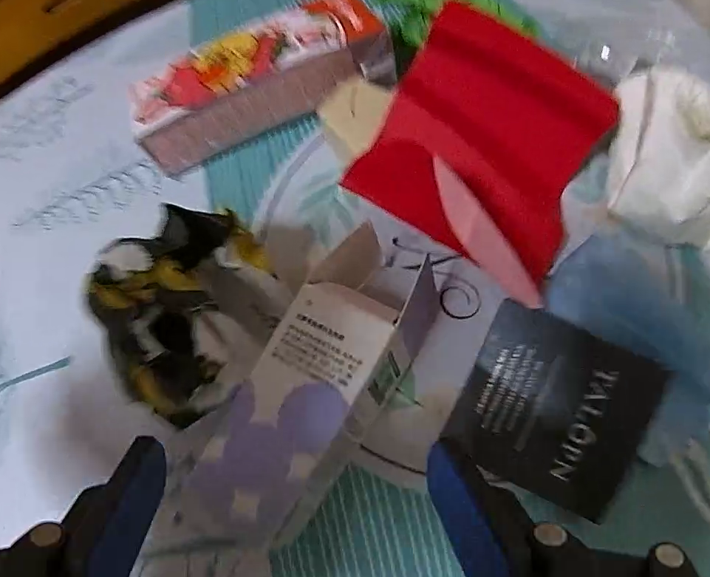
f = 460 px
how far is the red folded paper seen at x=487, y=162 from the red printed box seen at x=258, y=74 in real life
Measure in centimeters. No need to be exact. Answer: Just about 11 cm.
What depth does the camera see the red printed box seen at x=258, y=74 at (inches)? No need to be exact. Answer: Around 8 in.
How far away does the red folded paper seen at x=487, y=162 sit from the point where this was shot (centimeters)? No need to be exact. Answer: 18 cm from the camera.
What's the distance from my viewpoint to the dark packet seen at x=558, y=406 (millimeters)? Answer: It's roughly 144 mm from the lens.
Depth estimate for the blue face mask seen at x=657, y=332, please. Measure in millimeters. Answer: Approximately 139 mm.
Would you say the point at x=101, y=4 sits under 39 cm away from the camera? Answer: no
